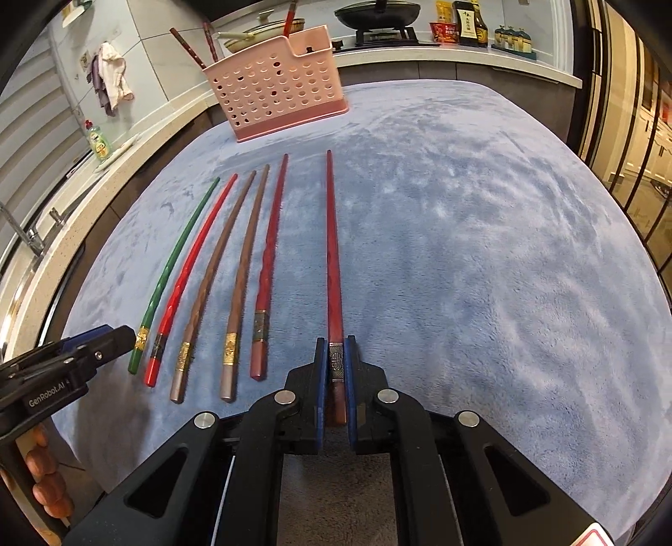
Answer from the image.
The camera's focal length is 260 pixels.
Is pixel (228, 300) out past 4 inches from the camera? Yes or no?

yes

i need the depth for pixel (135, 241)
I need it in inches. Tell me briefly.

Approximately 10.2 inches.

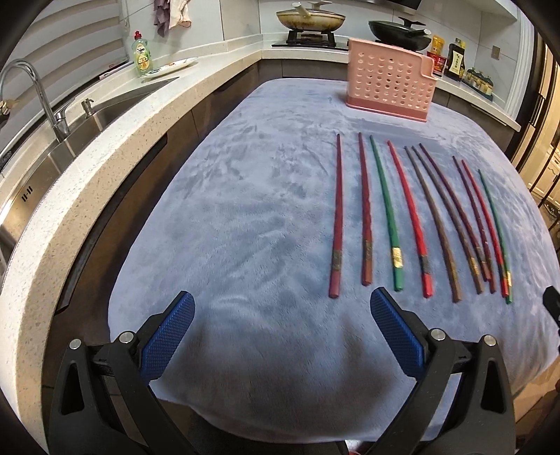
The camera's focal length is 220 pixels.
Is pixel (428, 136) out past 30 inches from the camera? Yes or no?

no

i need the depth for pixel (386, 233)
I need it in inches. Tell me briefly.

Approximately 7.4 inches.

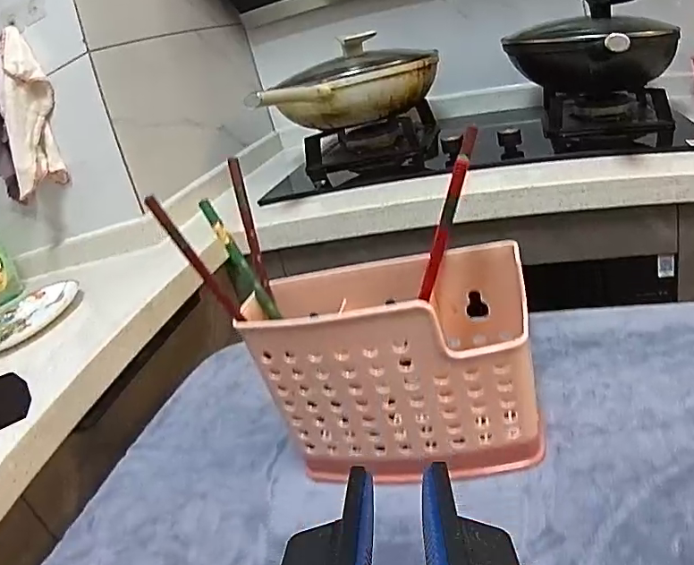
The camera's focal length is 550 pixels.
Is pixel (469, 303) out past 27 inches from the camera? Yes or no?

no

i need the depth for pixel (268, 544)
I need it in inches. Tell me briefly.

Approximately 14.2 inches.

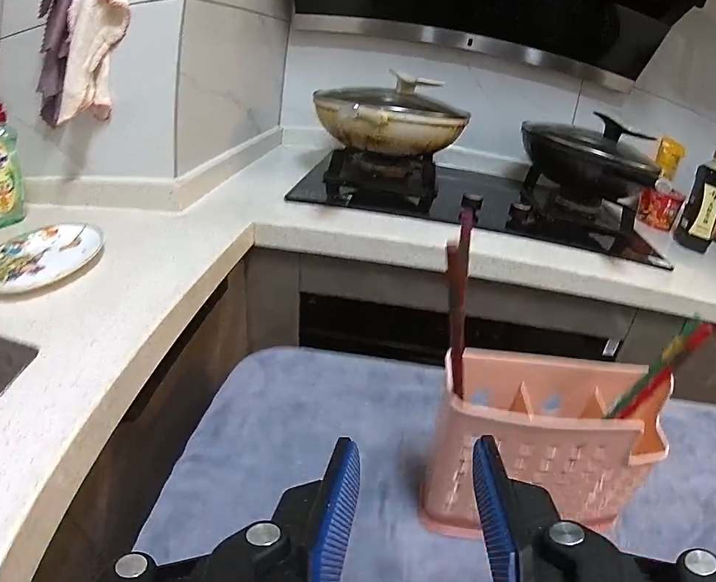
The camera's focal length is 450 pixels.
Is pixel (661, 198) out past 83 inches from the camera? Yes or no?

no

i need the depth for pixel (170, 40)
I need it in inches. Tell me briefly.

Approximately 22.8 inches.

